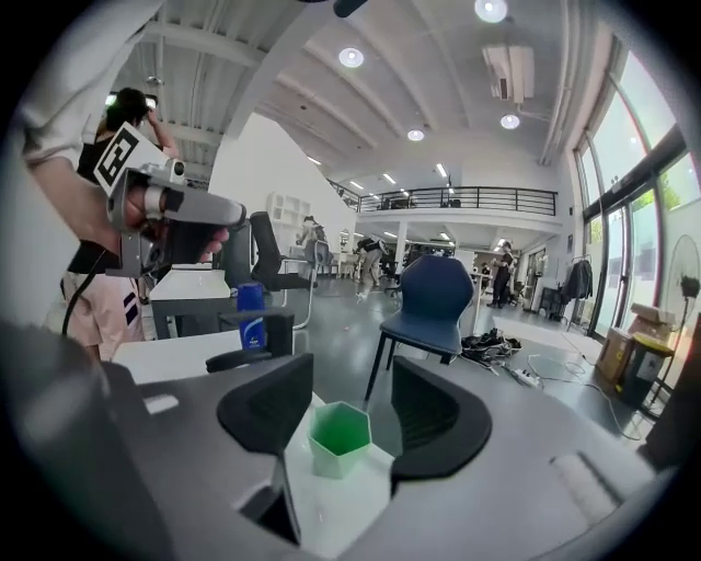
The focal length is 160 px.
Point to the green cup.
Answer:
[340,438]

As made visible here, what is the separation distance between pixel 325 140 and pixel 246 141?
539.3 cm

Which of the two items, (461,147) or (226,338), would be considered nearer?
(226,338)

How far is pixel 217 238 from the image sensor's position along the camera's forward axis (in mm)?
162

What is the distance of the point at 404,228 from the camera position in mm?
6071

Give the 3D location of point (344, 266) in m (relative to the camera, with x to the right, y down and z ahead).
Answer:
(-0.277, -0.300, 5.156)

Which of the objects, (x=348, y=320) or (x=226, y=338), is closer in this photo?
(x=226, y=338)

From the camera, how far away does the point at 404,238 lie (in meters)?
6.063

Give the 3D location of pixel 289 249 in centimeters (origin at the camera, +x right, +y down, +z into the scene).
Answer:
(-146.8, -62.5, 363.5)

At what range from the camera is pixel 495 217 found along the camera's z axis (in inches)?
156.20

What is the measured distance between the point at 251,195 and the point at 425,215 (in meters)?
5.443

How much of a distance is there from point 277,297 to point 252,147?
10.007ft

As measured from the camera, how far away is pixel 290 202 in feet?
11.611

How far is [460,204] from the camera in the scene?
503.5cm

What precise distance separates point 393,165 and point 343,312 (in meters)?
7.271

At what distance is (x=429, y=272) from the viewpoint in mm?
1006

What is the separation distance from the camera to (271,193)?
10.417ft

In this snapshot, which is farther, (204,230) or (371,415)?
(371,415)
